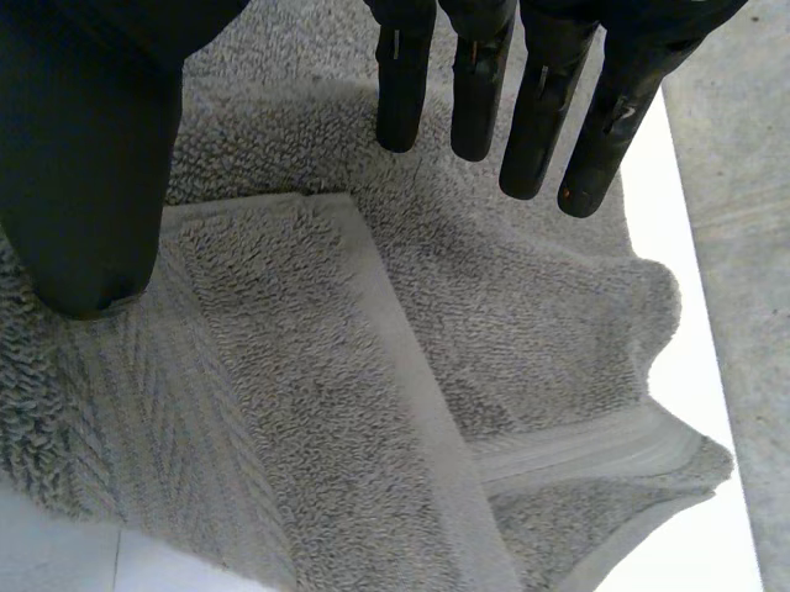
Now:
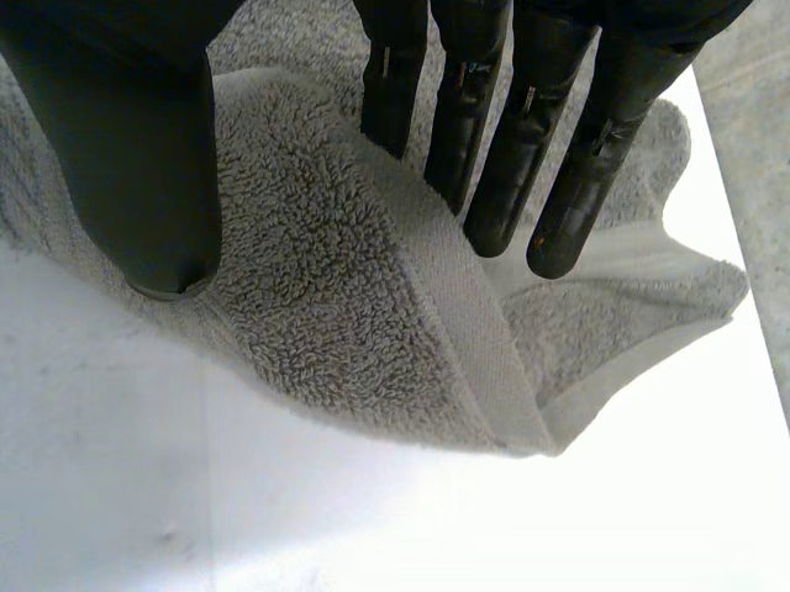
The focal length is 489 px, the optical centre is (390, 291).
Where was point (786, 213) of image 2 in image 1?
[770, 363]
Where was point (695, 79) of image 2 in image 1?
[687, 213]
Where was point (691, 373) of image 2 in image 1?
[667, 546]
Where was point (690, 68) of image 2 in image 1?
[684, 203]
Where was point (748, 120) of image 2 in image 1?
[736, 263]
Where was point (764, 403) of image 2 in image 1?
[741, 566]
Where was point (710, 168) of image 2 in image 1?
[697, 307]
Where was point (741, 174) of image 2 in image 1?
[727, 315]
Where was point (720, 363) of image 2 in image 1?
[697, 527]
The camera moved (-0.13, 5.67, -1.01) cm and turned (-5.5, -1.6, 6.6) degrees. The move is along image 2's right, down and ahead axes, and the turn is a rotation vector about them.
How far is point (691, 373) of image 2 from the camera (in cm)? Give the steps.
Match in image 1: (667, 546)
Lens distortion: small
Corrected for the turn = (667, 546) rotated by (5.5, 1.6, -6.6) degrees = (698, 460)
Shift in y = 460 − 373 = 87 px
Pixels from centre = 460 − 291 = 169 px
Depth = (focal length × move down − pixels from centre × move ahead) / shift = (489 × 5.67 − 169 × (-1.01)) / 87 = (2772.63 − (-170.69)) / 87 = 2943.32 / 87 = 33.8 cm
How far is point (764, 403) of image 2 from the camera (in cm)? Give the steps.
Match in image 1: (741, 566)
Lens distortion: small
Corrected for the turn = (741, 566) rotated by (5.5, 1.6, -6.6) degrees = (772, 471)
Shift in y = 471 − 403 = 68 px
Pixels from centre = 471 − 291 = 180 px
Depth = (focal length × move down − pixels from centre × move ahead) / shift = (489 × 5.67 − 180 × (-1.01)) / 68 = (2772.63 − (-181.8)) / 68 = 2954.43 / 68 = 43.4 cm
